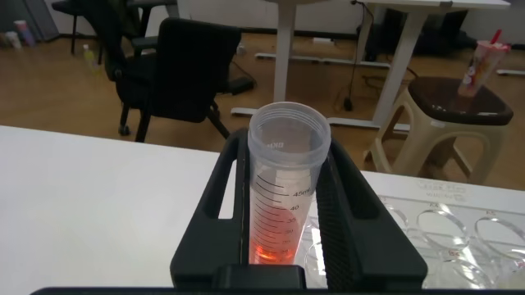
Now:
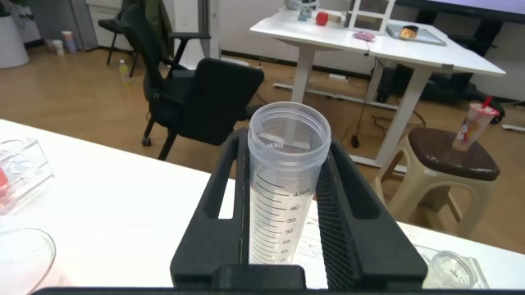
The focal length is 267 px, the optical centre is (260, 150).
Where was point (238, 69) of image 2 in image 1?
[209, 28]
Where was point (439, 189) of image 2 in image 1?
[445, 142]
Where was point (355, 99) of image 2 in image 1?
[343, 61]
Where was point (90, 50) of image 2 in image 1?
[51, 40]
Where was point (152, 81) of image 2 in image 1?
[112, 56]
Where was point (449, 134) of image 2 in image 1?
[452, 81]
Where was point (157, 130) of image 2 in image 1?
[132, 116]
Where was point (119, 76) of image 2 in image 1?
[85, 64]
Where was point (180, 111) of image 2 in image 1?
[149, 87]
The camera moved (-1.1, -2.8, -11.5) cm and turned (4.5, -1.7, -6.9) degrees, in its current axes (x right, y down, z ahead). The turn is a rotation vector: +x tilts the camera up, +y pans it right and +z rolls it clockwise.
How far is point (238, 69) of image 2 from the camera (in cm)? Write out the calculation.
In image 1: (209, 28)
Lens distortion: small
Corrected for the turn = (209, 28) rotated by (-4.5, 1.7, 6.9) degrees = (232, 48)
Parallax in y = 48 - 69 = -21 px
Pixels from centre = 48 - 150 = -102 px
Depth = (focal length * move down - pixels from centre * move ahead) / parallax = (267 * (-2.8) - (-102) * (-11.5)) / (-21) = (-747.6 - 1173) / (-21) = -1920.6 / (-21) = 91.5 cm
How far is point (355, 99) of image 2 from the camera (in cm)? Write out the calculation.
In image 1: (343, 61)
Lens distortion: small
Corrected for the turn = (343, 61) rotated by (-4.5, 1.7, 6.9) degrees = (359, 94)
Parallax in y = 94 - 99 = -5 px, too small to triangulate
Depth ~ 247.7 cm
